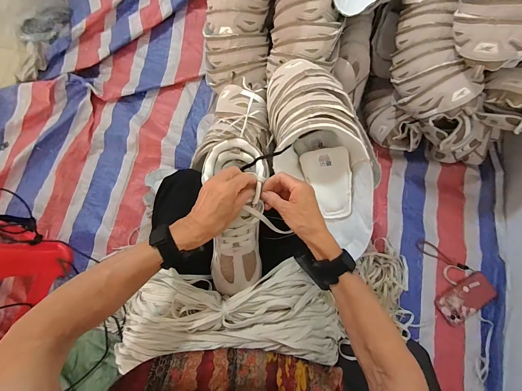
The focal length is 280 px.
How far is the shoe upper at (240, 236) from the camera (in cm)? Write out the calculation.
Opposite edges: (236, 137), (228, 296)
Actual span across the view: about 25.7 cm
Apparent span = sqrt((236 - 228)^2 + (296 - 137)^2) = 159 px
Depth = focal length * actual span / apparent span = 280 * 25.7 / 159 = 45.3 cm
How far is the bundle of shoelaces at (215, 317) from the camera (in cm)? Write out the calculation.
Opposite edges: (117, 344), (344, 334)
Actual span across the view: about 36.2 cm
Apparent span = sqrt((344 - 117)^2 + (344 - 334)^2) = 227 px
Depth = focal length * actual span / apparent span = 280 * 36.2 / 227 = 44.7 cm
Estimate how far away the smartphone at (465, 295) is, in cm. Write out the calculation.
Opposite edges: (442, 315), (488, 280)
Actual span across the view: about 15.9 cm
Apparent span = sqrt((488 - 442)^2 + (315 - 280)^2) = 58 px
Depth = focal length * actual span / apparent span = 280 * 15.9 / 58 = 76.8 cm
